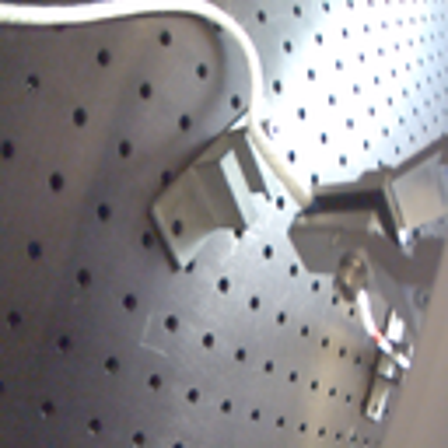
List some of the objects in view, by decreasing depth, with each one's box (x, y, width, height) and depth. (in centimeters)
gray metal bracket: [364, 312, 42, 112]; 29.0 cm
gray metal bracket: [150, 130, 123, 136]; 17.3 cm

